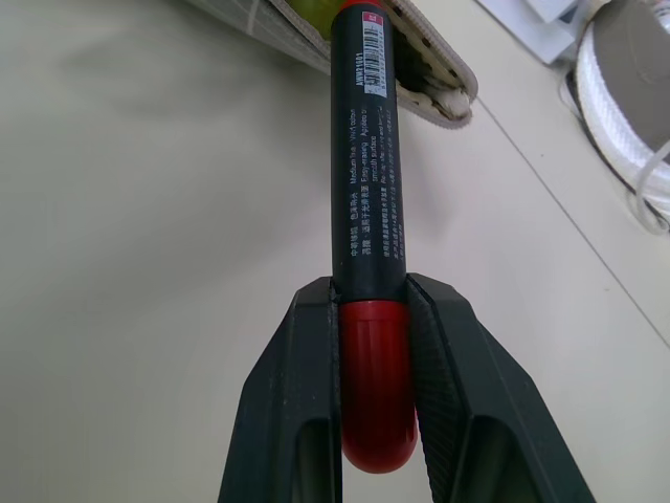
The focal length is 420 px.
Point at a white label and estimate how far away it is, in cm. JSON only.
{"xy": [373, 21], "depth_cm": 10.6}
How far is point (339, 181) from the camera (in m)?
0.096
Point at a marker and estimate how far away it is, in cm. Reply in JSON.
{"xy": [366, 199], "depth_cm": 9.2}
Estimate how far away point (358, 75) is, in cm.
10.0
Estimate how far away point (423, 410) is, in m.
0.076
